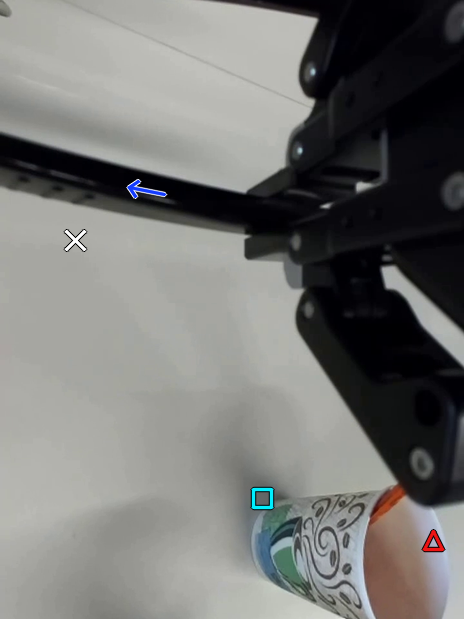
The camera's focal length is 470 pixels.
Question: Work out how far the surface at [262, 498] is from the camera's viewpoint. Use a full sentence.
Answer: Along the camera's viewing axis, the surface at [262, 498] is 368 millimeters out.

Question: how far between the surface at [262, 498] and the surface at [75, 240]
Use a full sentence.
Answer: A string stretched from the surface at [262, 498] to the surface at [75, 240] would measure 239 millimeters.

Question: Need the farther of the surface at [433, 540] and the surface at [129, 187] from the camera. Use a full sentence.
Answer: Of the surface at [433, 540] and the surface at [129, 187], the more remote from the camera is the surface at [433, 540].

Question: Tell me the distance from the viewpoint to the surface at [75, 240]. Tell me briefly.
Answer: The surface at [75, 240] is at a depth of 328 millimeters.

